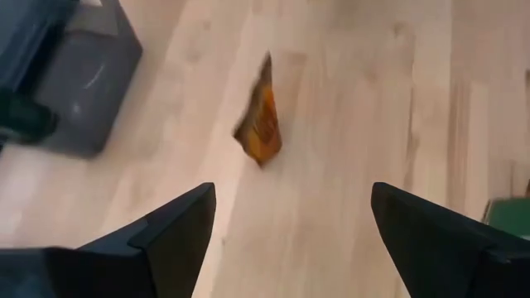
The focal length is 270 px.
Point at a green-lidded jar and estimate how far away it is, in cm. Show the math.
Location: (28, 120)
Opposite edges: (28, 98), (28, 142)
Span in pixels = 142 - 98 = 44 px
Physical span ≈ 5.2 cm
Depth = focal length * physical span / span in pixels = 270 * 5.2 / 44 = 31.9 cm
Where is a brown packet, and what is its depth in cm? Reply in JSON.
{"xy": [257, 132], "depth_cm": 25.2}
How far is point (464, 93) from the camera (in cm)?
33.7
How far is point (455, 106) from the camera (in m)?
0.332
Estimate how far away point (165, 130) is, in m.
0.331
